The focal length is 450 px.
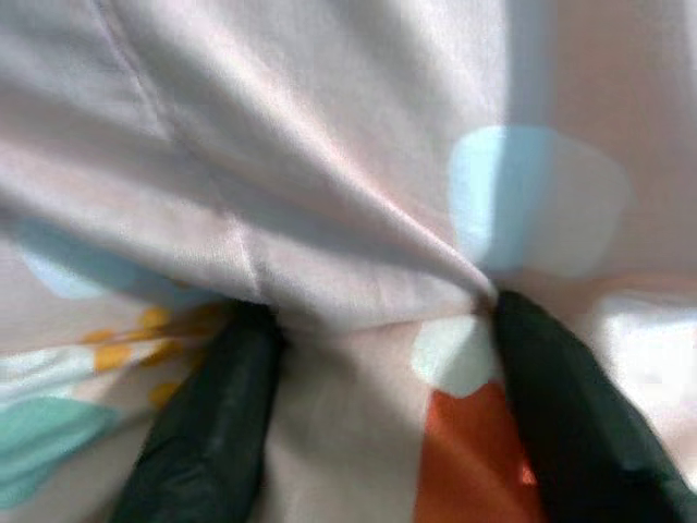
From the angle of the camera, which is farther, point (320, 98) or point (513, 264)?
point (513, 264)

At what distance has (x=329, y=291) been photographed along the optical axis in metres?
0.083

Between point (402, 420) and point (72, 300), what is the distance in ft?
0.212

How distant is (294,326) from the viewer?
0.090 metres

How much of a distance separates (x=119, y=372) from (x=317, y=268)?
0.154 feet

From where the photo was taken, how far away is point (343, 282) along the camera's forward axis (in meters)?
0.083

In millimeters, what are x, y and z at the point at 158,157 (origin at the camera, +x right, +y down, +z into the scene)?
(-31, -16, 69)

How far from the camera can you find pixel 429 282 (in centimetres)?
9.0

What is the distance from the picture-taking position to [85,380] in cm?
8.7

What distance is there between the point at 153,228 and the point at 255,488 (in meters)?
0.048

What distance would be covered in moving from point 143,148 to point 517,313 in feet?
0.255

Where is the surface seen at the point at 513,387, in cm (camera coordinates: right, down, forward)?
(3.2, 2.5, 8.8)

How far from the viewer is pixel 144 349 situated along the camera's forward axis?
91 mm

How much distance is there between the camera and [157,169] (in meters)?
0.071

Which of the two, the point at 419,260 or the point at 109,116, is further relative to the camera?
the point at 419,260

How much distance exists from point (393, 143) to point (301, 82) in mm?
18

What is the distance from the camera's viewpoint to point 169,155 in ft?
0.227

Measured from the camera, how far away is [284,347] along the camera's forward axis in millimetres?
95

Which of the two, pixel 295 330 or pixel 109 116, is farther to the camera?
pixel 295 330

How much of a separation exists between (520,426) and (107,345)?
83 millimetres

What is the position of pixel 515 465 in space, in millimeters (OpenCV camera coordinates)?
(30, 37, 81)
